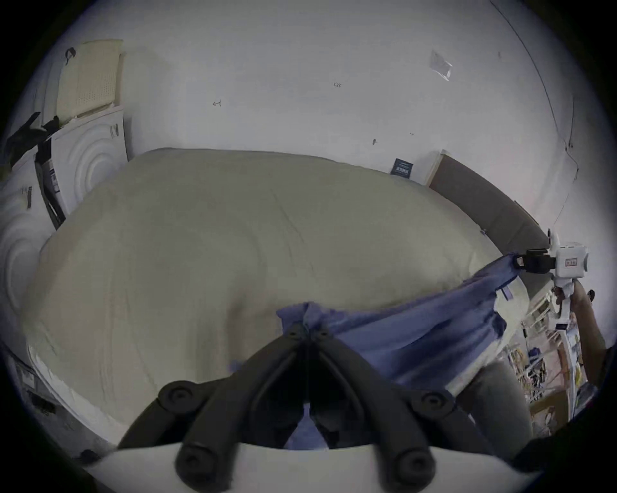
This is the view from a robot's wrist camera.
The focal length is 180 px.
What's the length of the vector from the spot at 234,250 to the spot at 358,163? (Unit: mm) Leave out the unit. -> 1066
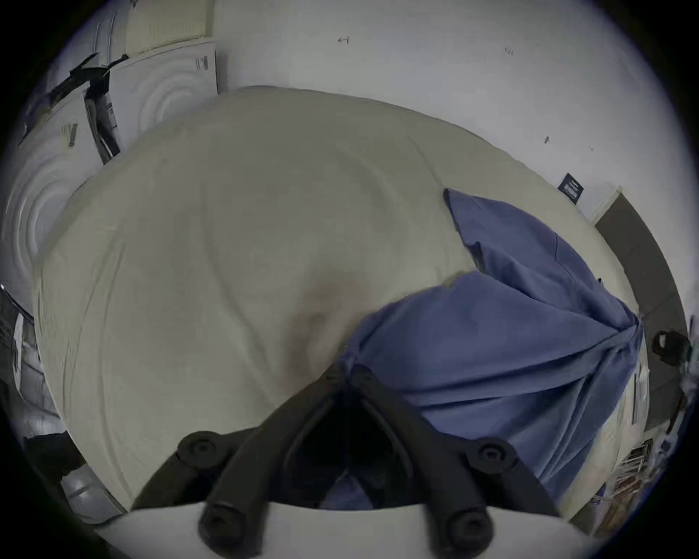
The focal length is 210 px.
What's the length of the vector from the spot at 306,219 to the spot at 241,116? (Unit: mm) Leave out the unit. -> 416
